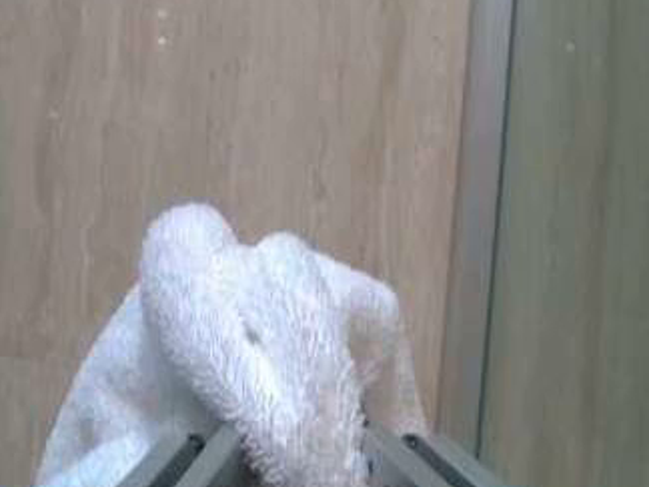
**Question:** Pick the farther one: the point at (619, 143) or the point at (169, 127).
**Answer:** point at (619, 143)

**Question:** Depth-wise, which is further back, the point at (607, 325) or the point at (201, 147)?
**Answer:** point at (607, 325)

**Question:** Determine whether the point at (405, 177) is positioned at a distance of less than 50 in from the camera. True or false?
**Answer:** True

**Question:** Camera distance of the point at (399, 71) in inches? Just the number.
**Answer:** 26.5

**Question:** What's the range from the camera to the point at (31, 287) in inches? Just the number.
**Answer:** 23.2

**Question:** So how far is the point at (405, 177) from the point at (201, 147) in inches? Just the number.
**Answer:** 8.3

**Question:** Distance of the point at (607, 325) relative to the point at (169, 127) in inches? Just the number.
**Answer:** 19.1

